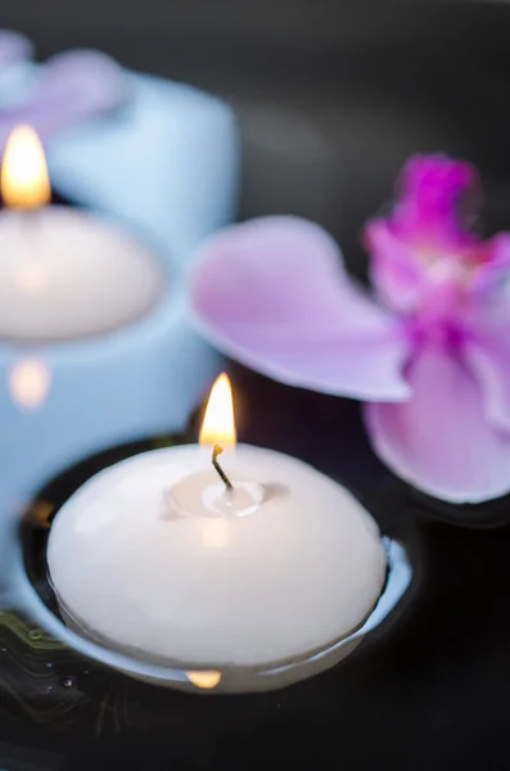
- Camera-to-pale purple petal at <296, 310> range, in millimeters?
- 258 millimetres
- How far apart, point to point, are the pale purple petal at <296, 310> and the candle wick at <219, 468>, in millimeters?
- 69 millimetres
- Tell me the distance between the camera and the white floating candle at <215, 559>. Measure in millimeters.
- 190 millimetres
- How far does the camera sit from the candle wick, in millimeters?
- 193 millimetres
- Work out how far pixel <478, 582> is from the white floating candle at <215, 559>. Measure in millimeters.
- 40 millimetres
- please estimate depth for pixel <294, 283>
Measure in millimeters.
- 266 millimetres
